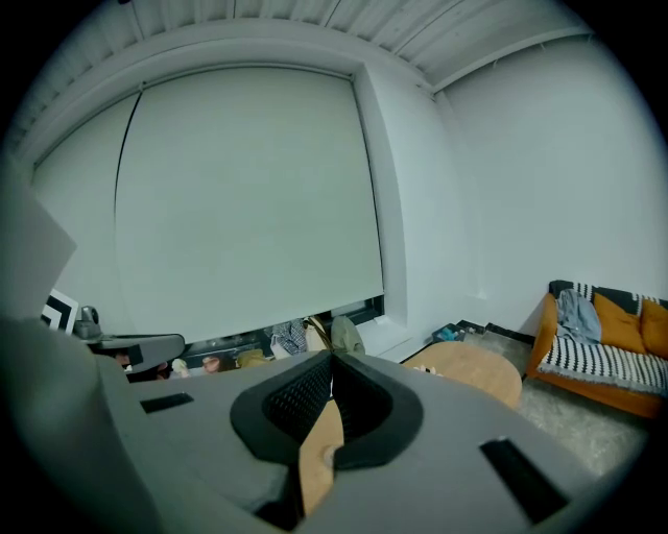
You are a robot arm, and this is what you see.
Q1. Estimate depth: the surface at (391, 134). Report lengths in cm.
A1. It's roughly 84.9 cm from the lens.

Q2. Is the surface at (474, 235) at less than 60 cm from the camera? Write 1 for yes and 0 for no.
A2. 0

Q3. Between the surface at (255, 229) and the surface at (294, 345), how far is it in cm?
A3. ~63.6 cm

